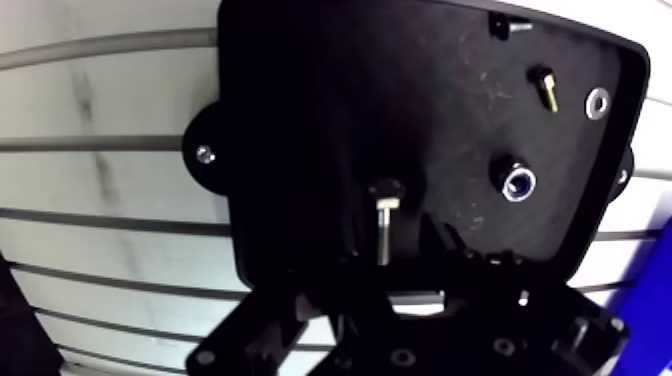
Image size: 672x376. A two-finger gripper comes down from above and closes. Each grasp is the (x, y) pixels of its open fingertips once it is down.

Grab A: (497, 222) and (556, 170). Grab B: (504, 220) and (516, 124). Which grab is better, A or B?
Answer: B

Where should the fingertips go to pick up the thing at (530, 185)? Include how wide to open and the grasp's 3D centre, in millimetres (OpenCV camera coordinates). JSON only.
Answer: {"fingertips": [[479, 202], [541, 147]], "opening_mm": 43, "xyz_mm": [94, -8, 173]}

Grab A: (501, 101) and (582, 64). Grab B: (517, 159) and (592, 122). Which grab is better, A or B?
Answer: A

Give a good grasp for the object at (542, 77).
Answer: [[499, 103], [584, 67]]

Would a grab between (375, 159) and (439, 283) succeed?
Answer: Yes

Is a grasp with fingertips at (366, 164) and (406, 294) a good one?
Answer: Yes

